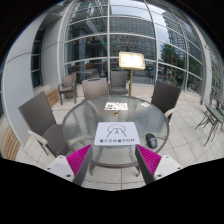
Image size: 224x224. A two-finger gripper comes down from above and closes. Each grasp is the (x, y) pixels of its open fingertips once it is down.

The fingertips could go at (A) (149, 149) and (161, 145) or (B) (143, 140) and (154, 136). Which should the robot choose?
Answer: B

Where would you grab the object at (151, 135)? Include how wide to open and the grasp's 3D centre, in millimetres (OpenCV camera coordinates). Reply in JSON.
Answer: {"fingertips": [[145, 143], [157, 141]], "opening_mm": 81, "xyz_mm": [232, 180, 452]}

